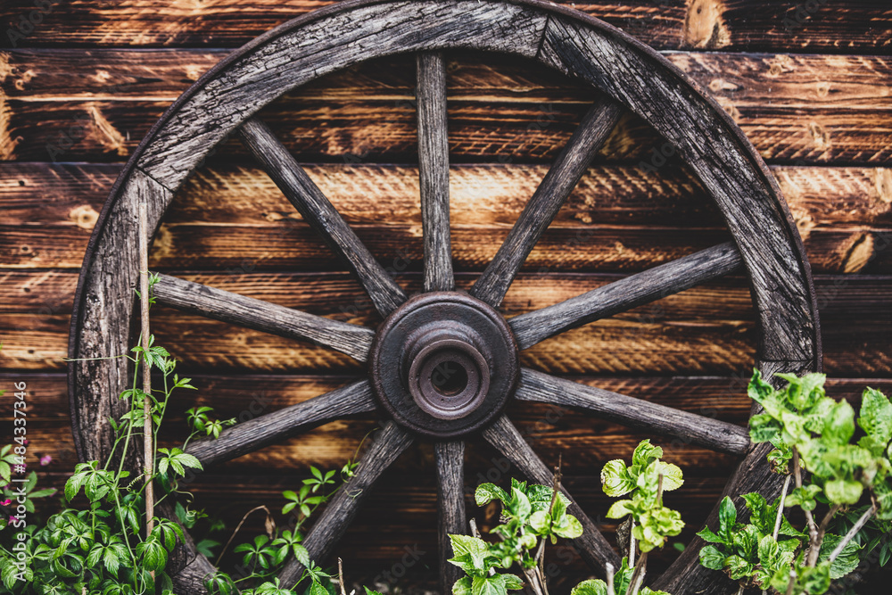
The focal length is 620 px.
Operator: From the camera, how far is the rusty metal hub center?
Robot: Approximately 31.6 inches.
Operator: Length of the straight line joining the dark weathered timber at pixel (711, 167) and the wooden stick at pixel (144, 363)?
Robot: Approximately 29.3 inches.
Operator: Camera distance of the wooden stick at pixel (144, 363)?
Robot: Approximately 29.3 inches.
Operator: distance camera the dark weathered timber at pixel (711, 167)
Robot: Approximately 30.9 inches.
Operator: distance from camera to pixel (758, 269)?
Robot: Approximately 31.2 inches.
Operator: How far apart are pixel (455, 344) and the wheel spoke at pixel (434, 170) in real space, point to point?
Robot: Approximately 8.7 inches.
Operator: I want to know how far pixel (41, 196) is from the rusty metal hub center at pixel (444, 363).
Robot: Approximately 24.5 inches.
